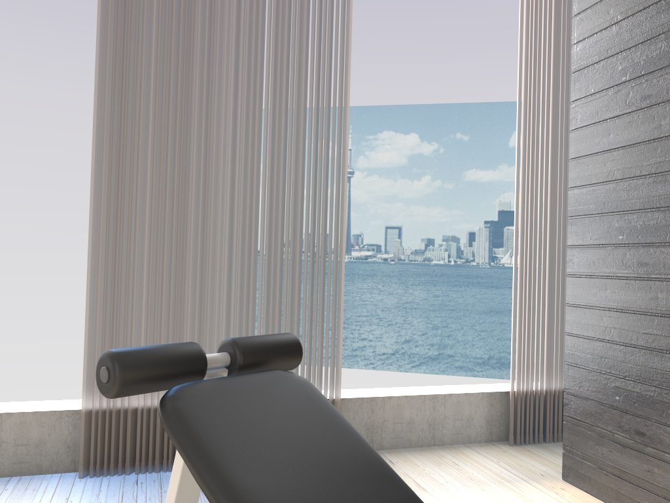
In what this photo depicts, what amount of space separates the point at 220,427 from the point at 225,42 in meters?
2.04

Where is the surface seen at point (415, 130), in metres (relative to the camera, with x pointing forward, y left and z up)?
(31.90, -4.41, 6.64)

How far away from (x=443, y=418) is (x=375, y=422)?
374mm

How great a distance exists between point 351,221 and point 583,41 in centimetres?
3003

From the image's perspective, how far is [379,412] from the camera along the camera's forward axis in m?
2.84

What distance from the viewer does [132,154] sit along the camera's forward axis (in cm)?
243

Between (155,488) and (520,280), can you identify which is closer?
(155,488)

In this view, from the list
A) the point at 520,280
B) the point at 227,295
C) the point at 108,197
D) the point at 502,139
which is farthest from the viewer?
the point at 502,139

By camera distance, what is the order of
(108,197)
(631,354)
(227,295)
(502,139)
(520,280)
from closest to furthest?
(631,354)
(108,197)
(227,295)
(520,280)
(502,139)

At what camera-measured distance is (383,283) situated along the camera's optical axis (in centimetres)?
3203

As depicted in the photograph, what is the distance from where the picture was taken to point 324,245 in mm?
2702

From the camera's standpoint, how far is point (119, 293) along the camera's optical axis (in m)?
2.41

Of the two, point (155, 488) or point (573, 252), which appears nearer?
point (155, 488)

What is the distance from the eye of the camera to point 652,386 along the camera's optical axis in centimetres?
209

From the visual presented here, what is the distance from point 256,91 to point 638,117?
5.13 feet

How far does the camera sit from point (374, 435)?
283 centimetres

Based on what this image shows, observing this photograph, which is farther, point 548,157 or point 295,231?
point 548,157

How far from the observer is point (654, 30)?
6.98 ft

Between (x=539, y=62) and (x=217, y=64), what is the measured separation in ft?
5.50

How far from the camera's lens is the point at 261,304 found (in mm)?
2605

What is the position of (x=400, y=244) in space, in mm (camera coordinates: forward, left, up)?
(31892, -3578, 378)

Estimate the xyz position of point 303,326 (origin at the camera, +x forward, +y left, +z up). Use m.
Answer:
(2.65, 0.14, -0.34)

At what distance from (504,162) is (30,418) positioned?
30698 millimetres
